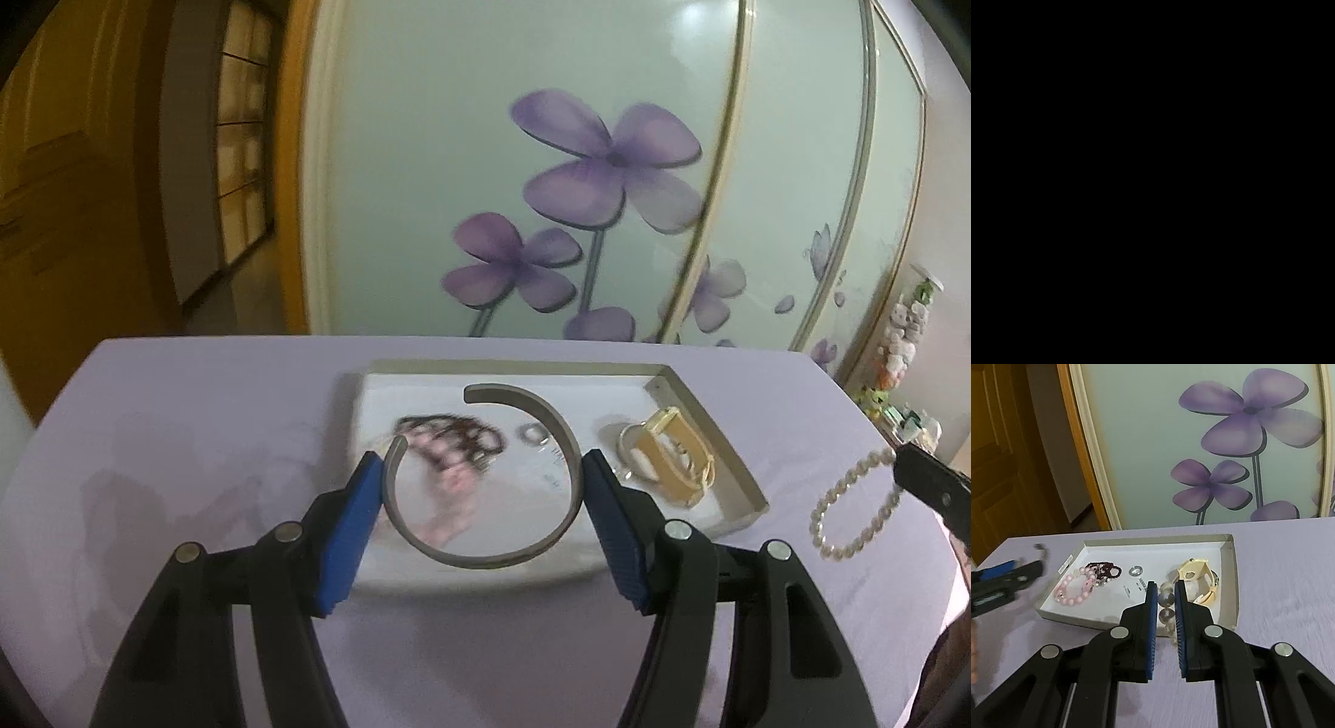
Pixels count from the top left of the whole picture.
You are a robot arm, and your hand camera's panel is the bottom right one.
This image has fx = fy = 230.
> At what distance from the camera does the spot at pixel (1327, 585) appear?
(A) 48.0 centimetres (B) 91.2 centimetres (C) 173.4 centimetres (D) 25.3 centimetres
D
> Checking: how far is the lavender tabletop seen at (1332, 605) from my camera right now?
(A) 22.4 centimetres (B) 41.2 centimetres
A
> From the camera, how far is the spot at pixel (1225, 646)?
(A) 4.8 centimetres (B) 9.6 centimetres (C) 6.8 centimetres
C
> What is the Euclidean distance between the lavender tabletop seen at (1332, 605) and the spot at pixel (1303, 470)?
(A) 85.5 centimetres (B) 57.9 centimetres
B
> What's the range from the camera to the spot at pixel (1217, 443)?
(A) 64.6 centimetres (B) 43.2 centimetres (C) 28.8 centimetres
A
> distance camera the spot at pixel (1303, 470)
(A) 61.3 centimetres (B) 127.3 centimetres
A
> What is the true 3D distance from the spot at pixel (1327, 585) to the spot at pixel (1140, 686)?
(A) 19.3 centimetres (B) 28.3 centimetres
B
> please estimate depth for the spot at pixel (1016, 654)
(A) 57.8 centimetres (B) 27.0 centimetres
B
